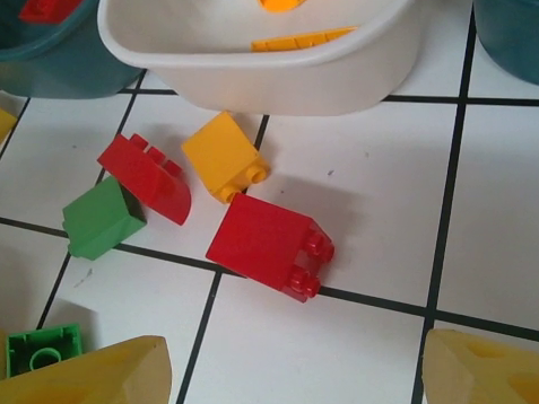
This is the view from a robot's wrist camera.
Best lateral move for the gripper to clear the yellow lego at (228,163): right.
versus the red lego at (266,242), the white container at (180,12) in camera depth: farther
In this photo, the way the red lego at (266,242) must go, left or right, to reach the green lego at (105,216) is left.
For the white container at (180,12) to get to the red lego at (266,242), it must be dragged across the image to the right.
Vertical direction in the photo, the red lego at (266,242) to the yellow lego at (228,163): up.
